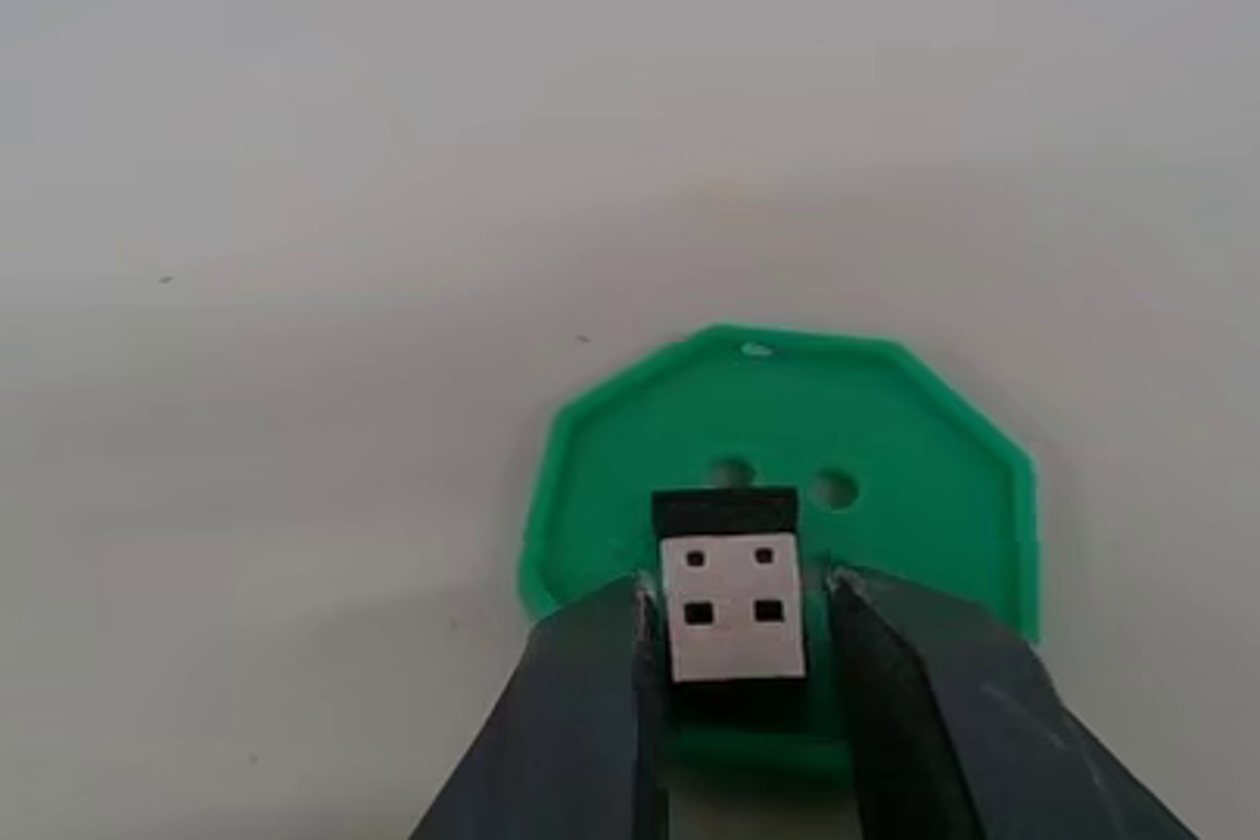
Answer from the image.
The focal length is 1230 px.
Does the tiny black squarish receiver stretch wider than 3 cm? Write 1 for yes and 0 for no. 0
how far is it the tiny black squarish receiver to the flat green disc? About 2.3 cm.
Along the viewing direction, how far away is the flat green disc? About 11.9 cm.
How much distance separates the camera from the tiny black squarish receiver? About 10.1 cm.
